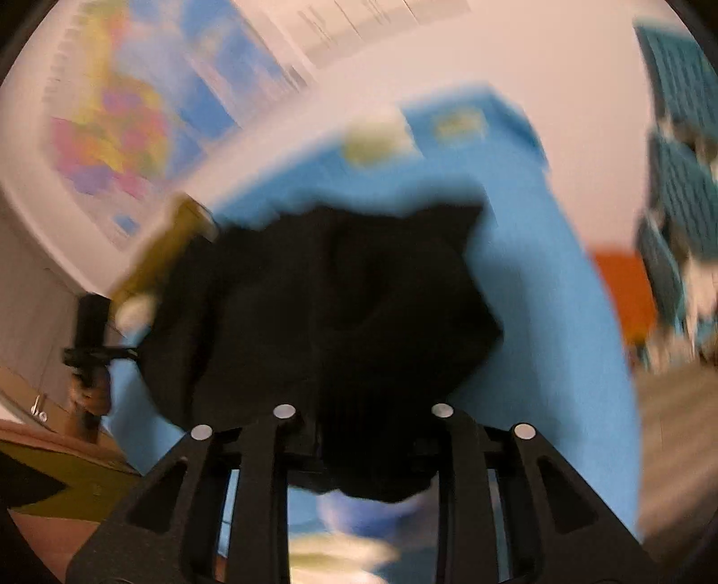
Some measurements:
Query: how far past the spot at pixel (418, 178) is the spot at pixel (170, 214), depth-wise
Reply in plain English.
Result: From the viewpoint, the spot at pixel (170, 214) is farther than the spot at pixel (418, 178) by approximately 25.6 cm.
Query: More than 50 cm between the camera and the spot at pixel (496, 80)?
Result: No.
Query: From the camera, how far is the spot at pixel (330, 192)? Reply in plain English.
Result: Judging by eye, the spot at pixel (330, 192) is 44.1 cm from the camera.
Query: Tell me how far it is between the spot at pixel (496, 80) and the spot at pixel (254, 431). Reply in plain English.
Result: The segment joining the spot at pixel (496, 80) and the spot at pixel (254, 431) has a length of 49.8 cm.
Query: please estimate depth for the spot at pixel (357, 170)
Reply in plain English.
Result: In this image, the depth of the spot at pixel (357, 170) is roughly 44.1 cm.
Query: Depth to the spot at pixel (254, 431), please. Reply in plain English.
Result: Relative to the camera, the spot at pixel (254, 431) sits at a depth of 6.7 cm.
Query: Range to the spot at pixel (354, 143)? Reply in plain English.
Result: The spot at pixel (354, 143) is at a depth of 41.6 cm.
